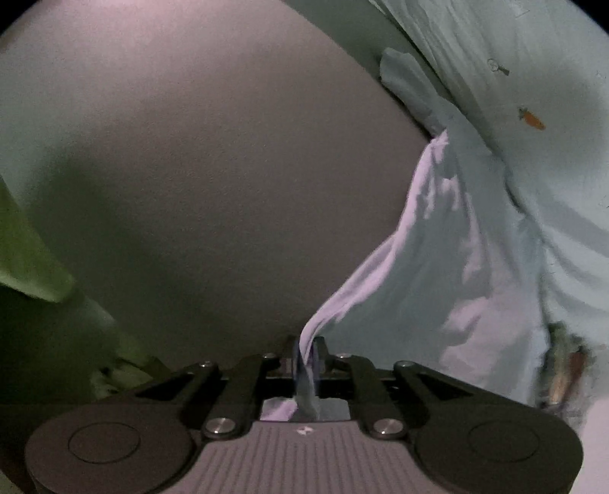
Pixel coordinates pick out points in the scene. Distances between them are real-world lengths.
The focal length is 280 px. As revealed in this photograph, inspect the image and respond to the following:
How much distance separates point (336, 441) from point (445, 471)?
0.026 meters

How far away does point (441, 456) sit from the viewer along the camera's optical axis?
0.047 m

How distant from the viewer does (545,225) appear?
512mm

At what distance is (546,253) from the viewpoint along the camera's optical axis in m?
0.557

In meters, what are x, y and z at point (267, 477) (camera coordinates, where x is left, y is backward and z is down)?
(0.008, -0.045, 0.039)

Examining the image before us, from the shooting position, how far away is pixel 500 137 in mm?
452

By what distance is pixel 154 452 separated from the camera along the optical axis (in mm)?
47

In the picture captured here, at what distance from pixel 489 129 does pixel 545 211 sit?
0.242 m

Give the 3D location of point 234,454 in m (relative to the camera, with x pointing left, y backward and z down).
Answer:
(0.015, -0.051, 0.038)

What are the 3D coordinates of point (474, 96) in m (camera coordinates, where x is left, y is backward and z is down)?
(-0.349, -0.427, -0.373)

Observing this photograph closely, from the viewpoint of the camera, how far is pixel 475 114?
0.455 meters

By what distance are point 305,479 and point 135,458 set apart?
0.120 feet

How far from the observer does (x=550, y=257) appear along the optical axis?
0.557m

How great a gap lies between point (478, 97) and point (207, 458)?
0.671m

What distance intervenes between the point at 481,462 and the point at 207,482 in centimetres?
5.6

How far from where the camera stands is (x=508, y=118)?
41.0 cm

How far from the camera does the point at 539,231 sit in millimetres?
533
